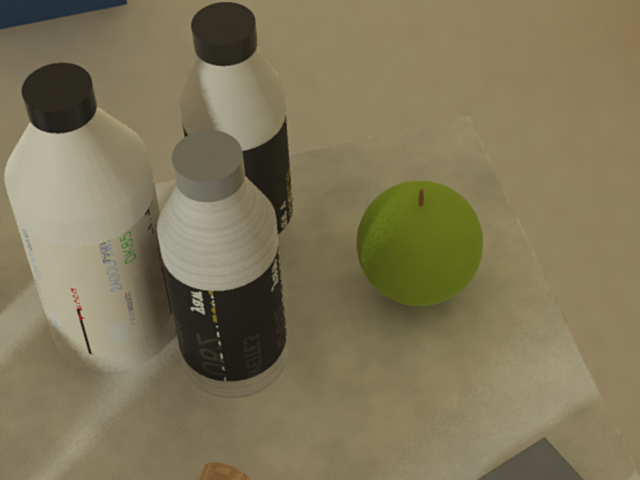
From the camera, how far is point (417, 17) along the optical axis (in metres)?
2.04

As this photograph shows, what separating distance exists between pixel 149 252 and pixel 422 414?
154 millimetres

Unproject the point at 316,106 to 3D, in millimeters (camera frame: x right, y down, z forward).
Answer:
(-5, -188, 1929)

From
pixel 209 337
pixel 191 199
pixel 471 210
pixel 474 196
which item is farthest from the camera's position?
pixel 474 196

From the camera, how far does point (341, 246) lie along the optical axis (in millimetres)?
735

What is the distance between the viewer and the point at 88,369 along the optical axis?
0.69 m

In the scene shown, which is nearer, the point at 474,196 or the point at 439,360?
the point at 439,360

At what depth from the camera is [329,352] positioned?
2.267 feet

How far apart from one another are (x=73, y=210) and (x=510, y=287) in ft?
0.79

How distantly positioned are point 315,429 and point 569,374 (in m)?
0.13

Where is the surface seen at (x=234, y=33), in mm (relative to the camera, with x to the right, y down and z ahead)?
(-39, -95, 628)

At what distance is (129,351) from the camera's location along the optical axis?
678 mm

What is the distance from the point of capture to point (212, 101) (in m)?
0.65

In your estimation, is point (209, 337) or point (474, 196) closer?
point (209, 337)

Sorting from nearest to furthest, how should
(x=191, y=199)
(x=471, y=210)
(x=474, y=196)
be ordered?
(x=191, y=199), (x=471, y=210), (x=474, y=196)

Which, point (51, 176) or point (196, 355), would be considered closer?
point (51, 176)

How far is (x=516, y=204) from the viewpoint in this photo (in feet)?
5.91

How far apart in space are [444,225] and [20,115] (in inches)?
53.87

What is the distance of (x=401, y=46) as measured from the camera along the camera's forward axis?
200.2cm

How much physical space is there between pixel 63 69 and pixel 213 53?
74 millimetres

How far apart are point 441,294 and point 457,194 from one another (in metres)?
0.05

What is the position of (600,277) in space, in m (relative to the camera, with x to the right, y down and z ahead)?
(0.351, 0.047, 1.719)

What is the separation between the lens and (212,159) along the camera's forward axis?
578 mm
